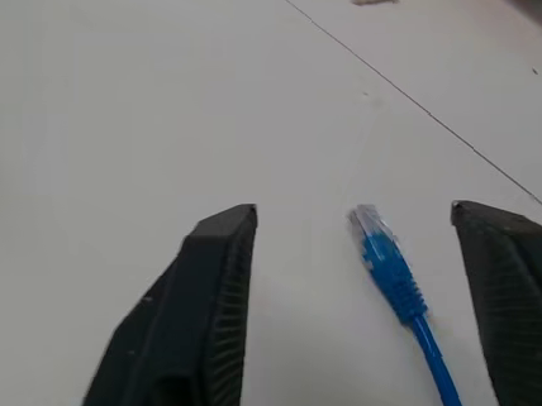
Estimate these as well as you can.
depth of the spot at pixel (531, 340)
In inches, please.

3 in

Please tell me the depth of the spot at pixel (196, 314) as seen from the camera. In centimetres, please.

7 cm

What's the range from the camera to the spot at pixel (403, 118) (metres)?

0.23 m

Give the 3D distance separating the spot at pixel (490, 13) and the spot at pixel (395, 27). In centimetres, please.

8 cm

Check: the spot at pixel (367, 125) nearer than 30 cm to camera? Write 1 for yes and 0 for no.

1

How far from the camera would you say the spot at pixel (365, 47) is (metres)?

0.26 m

